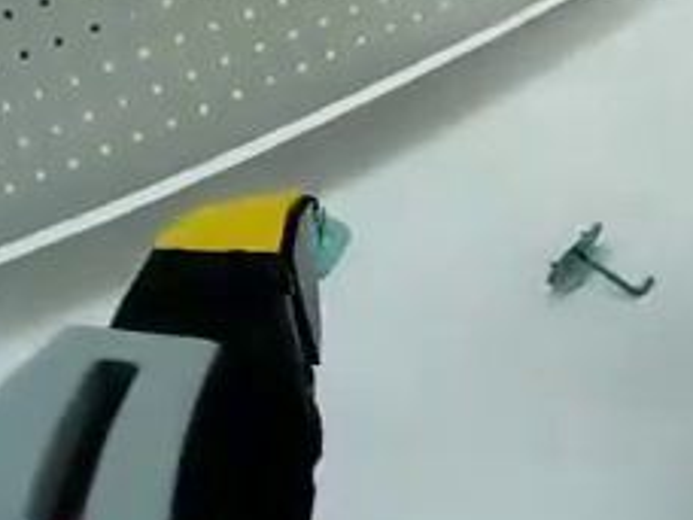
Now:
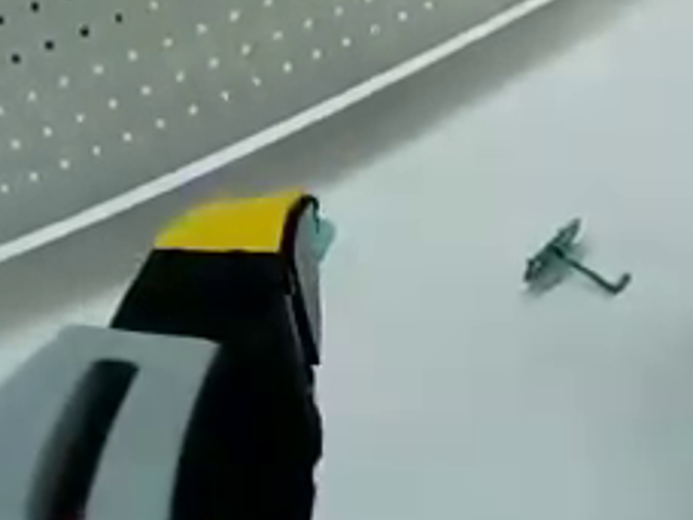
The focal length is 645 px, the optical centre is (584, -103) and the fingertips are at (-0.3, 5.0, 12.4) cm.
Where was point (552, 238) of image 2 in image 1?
[575, 241]
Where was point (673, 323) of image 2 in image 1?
[685, 328]
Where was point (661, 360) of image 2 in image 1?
[673, 365]
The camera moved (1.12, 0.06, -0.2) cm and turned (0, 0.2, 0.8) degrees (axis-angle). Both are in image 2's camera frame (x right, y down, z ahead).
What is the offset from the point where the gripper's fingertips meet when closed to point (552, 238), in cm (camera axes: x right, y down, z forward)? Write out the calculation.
Match in image 1: (575, 241)
Lens distortion: too large to triangulate
Depth ≈ 29.2 cm
Right of the camera ≈ -1.6 cm
Down from the camera ≈ 17.2 cm
Offset = (right, down, depth) - fingertips = (-1.6, 17.2, 29.2) - (-0.3, 5.0, 12.4) = (-1.3, 12.2, 16.8) cm
Between the fingers? no
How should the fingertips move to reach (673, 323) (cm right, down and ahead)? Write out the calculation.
Match in image 1: (685, 328)
Lens distortion: too large to triangulate
Depth ≈ 25.4 cm
Right of the camera ≈ 4.2 cm
Down from the camera ≈ 20.1 cm
Offset = (right, down, depth) - fingertips = (4.2, 20.1, 25.4) - (-0.3, 5.0, 12.4) = (4.5, 15.1, 13.0) cm
Between the fingers? no
